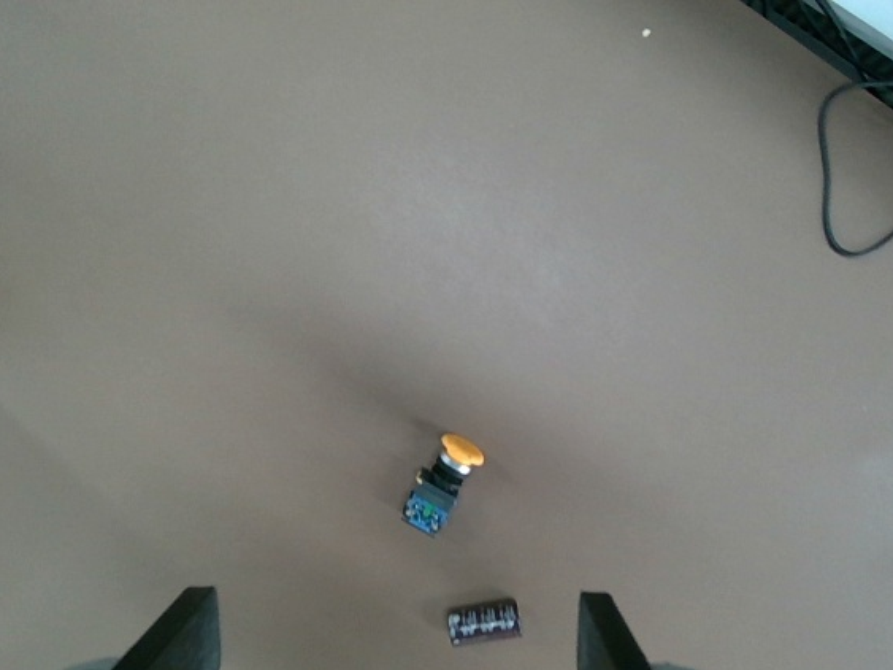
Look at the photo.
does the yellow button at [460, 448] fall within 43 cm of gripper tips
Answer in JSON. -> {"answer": true}
